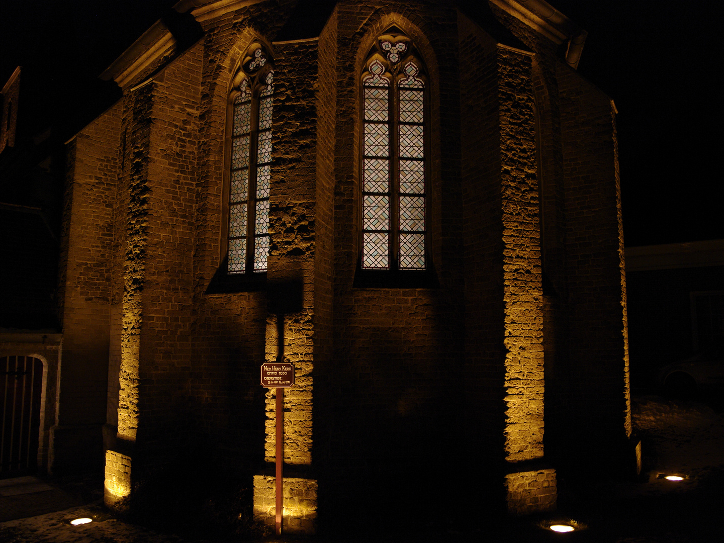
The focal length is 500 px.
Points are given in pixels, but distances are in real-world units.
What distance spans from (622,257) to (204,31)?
9.01 m

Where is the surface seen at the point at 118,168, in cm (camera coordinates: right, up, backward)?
(-542, 230, -1115)

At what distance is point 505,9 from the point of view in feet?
30.5

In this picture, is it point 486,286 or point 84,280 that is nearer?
point 486,286

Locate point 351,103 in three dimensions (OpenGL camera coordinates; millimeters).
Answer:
(-173, 2816, -8413)

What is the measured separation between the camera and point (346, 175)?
823 cm

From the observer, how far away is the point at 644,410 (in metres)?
11.9

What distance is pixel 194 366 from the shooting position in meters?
8.75

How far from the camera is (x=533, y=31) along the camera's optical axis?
9.80 metres

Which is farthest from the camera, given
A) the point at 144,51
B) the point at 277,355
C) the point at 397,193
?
the point at 144,51

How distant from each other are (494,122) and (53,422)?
10551 mm

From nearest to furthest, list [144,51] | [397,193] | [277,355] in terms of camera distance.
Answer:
[277,355] → [397,193] → [144,51]

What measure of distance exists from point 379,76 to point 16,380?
9.61 metres

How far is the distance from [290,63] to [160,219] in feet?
11.3

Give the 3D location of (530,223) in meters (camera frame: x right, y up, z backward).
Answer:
(2.62, 0.74, -7.82)

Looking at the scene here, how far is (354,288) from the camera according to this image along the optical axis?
803 cm

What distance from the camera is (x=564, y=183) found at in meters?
9.96

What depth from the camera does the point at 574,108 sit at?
10.1 m

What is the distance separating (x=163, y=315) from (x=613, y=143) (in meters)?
8.93

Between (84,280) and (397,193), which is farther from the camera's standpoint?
(84,280)

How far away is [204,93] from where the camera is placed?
30.7 feet

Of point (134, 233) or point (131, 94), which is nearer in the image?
point (134, 233)

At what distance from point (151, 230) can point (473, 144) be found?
5.63 m
